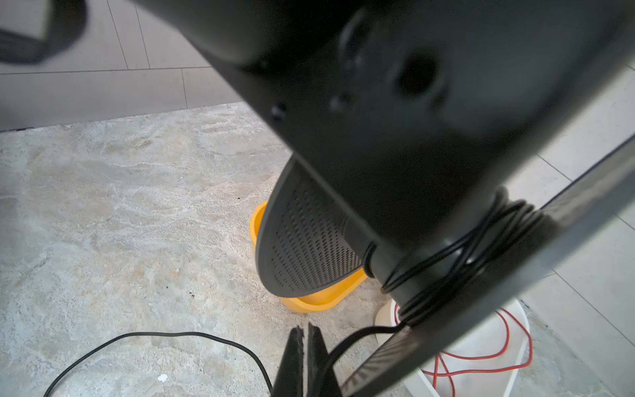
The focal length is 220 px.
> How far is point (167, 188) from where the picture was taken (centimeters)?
36.5 cm
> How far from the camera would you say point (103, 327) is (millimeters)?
251 mm
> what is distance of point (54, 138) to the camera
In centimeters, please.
35.4 cm
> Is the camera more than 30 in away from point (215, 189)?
no
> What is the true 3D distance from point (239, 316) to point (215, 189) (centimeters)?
20.3 cm
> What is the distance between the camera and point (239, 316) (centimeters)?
29.6 cm
